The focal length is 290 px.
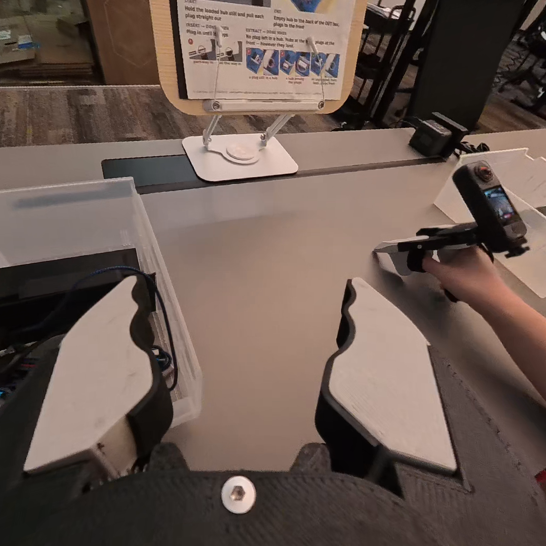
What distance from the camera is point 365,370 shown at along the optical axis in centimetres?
7.9

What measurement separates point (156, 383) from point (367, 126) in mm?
3033

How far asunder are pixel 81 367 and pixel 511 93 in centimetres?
545.8

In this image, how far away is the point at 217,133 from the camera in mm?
2177

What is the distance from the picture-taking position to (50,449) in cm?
5.3

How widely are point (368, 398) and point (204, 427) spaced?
0.272 metres

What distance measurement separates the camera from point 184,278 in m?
0.405

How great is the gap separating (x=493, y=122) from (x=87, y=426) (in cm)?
425.5

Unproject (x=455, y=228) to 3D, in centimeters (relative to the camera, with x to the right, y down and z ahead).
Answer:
(26.2, -6.1, 45.3)

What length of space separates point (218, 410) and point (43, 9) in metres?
4.972

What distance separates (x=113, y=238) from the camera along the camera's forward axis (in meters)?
0.406

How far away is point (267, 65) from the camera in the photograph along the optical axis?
1.564 feet

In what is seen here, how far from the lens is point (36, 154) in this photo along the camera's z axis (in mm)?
513

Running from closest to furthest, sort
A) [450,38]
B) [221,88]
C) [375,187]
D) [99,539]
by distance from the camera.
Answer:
1. [99,539]
2. [221,88]
3. [375,187]
4. [450,38]

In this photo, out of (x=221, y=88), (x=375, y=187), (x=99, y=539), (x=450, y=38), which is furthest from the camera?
(x=450, y=38)

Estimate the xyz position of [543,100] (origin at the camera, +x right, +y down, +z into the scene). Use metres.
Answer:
(2.990, -1.893, 3.686)

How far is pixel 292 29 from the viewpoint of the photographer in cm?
47.3

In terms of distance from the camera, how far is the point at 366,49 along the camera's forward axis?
9.439 feet

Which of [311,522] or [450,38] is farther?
[450,38]

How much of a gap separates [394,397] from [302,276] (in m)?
0.387

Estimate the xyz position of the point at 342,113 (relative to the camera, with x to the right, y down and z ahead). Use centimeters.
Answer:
(55.0, -128.7, 253.6)

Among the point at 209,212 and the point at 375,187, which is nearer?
the point at 209,212

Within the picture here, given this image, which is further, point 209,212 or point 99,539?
point 209,212
